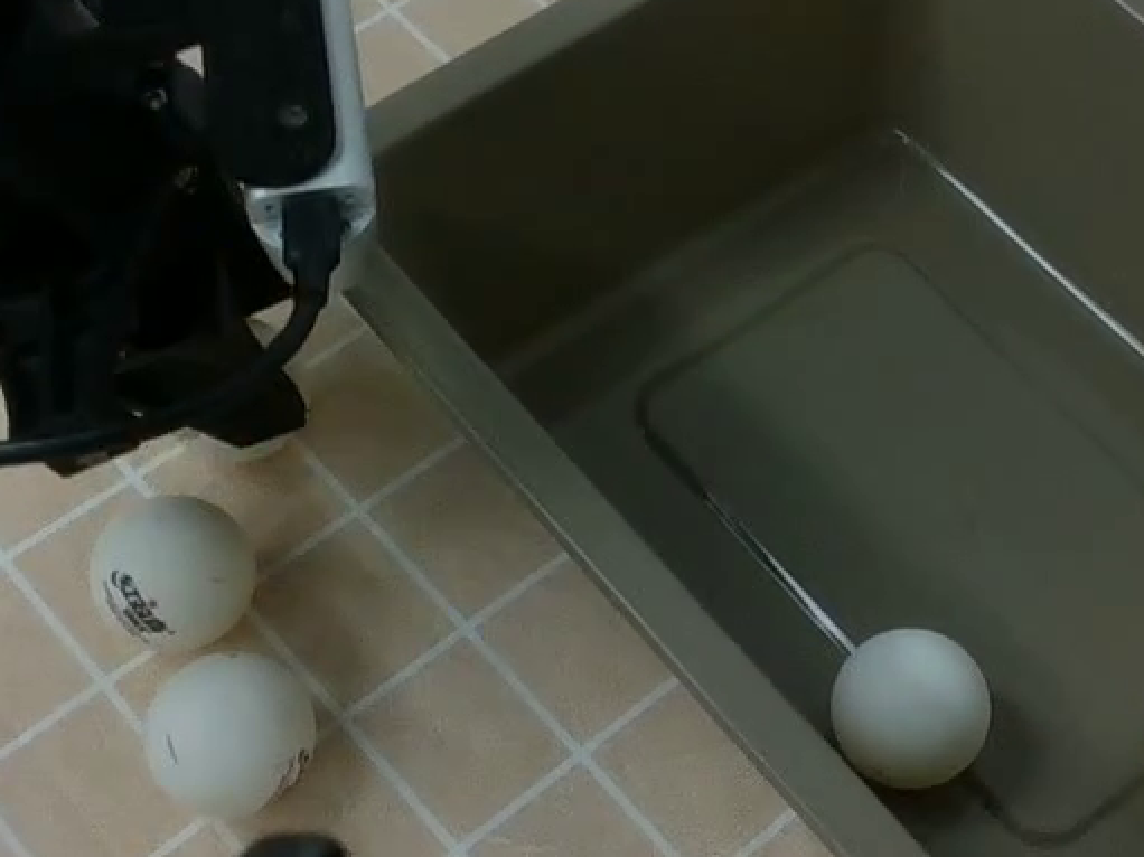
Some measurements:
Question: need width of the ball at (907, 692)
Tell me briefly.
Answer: roughly 3.9 cm

